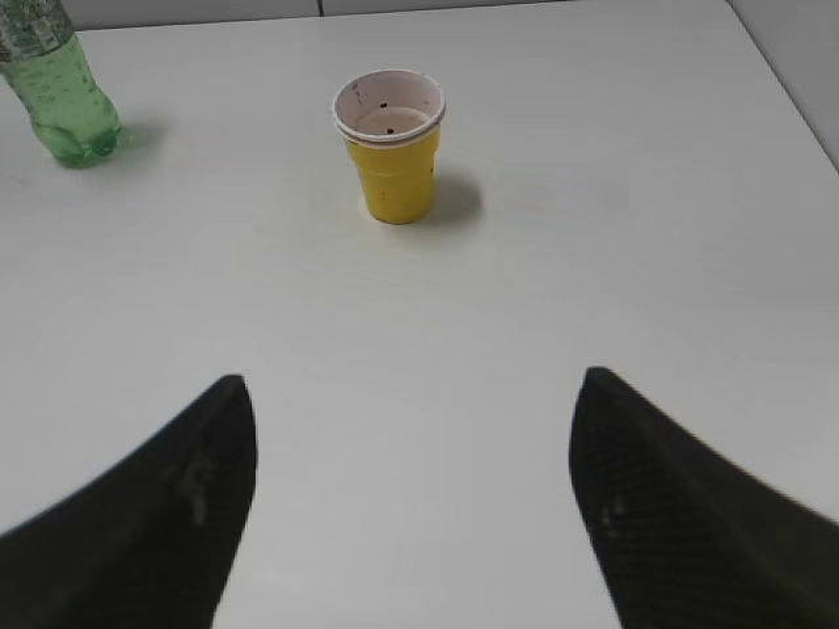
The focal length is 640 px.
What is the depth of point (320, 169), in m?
0.489
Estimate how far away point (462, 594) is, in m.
0.298
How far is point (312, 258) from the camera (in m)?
0.433
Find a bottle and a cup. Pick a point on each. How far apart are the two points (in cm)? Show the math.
Bottle: at (74, 118), depth ≈ 47.8 cm
Cup: at (388, 112), depth ≈ 43.7 cm
Gap in the image plane ≈ 23.4 cm
Depth gap = 47.8 - 43.7 = 4.1 cm
Straight-line distance = √(gap in the image plane² + depth gap²) = √(23.4² + 4.1²) = 23.8 cm
